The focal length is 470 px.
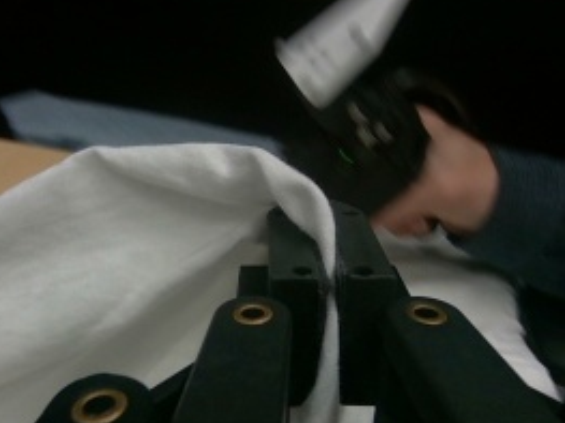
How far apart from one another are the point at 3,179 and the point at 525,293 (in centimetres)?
46.2

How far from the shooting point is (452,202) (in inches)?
11.50

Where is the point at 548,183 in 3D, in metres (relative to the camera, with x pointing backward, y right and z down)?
(-0.306, 0.172, -0.018)

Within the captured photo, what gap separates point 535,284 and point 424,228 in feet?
0.323

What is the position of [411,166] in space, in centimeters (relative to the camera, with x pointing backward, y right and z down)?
(-26.2, 7.1, -2.5)

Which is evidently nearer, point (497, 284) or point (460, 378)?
point (460, 378)

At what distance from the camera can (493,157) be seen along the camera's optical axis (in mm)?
305

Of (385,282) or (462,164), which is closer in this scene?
(385,282)

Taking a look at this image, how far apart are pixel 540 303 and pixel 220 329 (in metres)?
0.348

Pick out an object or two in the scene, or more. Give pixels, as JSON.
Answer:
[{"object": "garment", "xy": [80, 258]}]

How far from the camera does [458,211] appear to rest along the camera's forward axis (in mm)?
302

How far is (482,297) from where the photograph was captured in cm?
34.7

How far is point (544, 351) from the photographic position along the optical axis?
12.43 inches

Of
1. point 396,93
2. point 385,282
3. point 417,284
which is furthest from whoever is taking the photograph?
point 417,284

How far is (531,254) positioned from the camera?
0.318m

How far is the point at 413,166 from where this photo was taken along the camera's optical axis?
0.860 ft

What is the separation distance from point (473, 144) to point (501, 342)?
13.5 cm

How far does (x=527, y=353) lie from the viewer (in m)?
0.310
